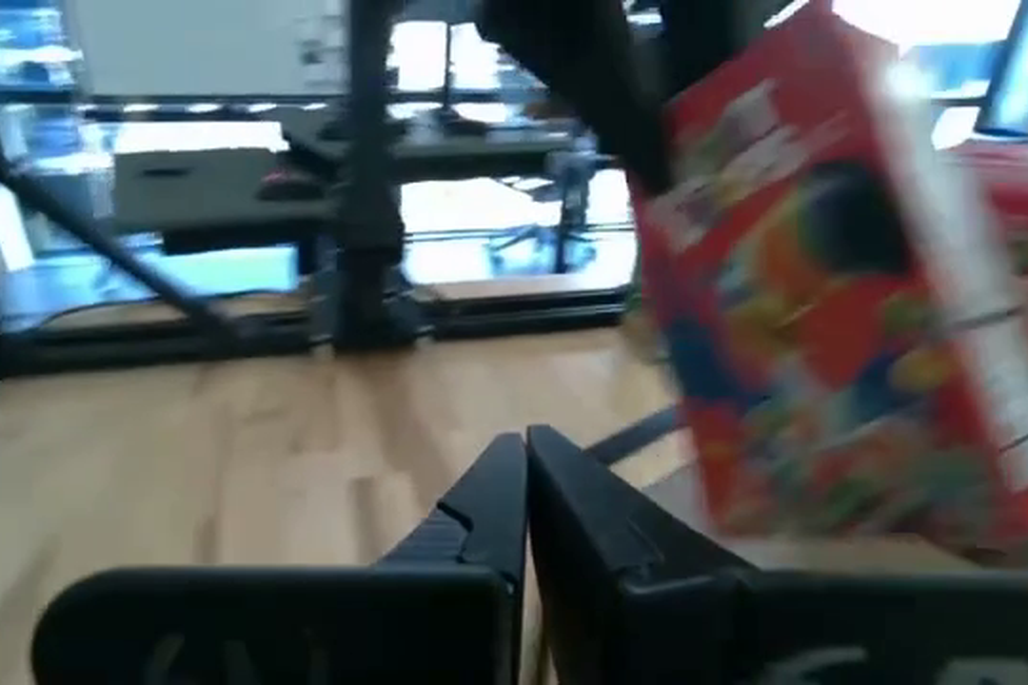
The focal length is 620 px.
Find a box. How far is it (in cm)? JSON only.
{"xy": [874, 406], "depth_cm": 15.7}
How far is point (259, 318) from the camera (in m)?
0.694
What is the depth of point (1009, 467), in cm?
14.4
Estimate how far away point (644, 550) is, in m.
0.063
